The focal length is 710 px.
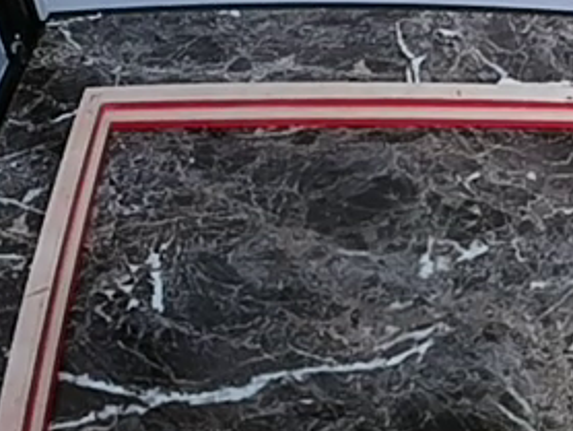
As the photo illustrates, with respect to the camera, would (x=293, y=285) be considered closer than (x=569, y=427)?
No

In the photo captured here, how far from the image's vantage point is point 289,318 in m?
0.37

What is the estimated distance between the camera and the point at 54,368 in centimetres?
35.0

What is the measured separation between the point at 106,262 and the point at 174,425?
108 mm

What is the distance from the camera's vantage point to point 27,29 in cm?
56.1

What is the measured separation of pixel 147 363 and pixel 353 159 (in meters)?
0.18

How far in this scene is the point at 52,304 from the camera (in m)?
0.37

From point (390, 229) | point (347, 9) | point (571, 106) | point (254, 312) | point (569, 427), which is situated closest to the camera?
point (569, 427)

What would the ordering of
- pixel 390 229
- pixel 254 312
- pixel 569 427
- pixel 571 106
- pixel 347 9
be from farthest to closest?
pixel 347 9, pixel 571 106, pixel 390 229, pixel 254 312, pixel 569 427

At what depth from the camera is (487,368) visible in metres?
0.34

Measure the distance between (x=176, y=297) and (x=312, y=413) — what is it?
0.10m

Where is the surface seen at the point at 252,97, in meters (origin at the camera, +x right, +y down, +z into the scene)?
(-0.023, -0.077, 0.460)

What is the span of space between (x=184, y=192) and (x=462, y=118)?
0.18 m

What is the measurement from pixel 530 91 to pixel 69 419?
345 millimetres

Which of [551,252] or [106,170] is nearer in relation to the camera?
[551,252]

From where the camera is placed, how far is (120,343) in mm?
362

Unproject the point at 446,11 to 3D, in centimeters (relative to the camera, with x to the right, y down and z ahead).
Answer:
(12.4, -15.9, 52.7)

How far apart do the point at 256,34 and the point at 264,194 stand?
15.6 cm

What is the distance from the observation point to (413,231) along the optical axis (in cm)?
39.8

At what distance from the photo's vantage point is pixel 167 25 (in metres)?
0.53

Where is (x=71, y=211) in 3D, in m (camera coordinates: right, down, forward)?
(-0.127, -0.002, 0.404)

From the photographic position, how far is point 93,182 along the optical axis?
1.393ft

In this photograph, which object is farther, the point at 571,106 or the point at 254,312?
the point at 571,106
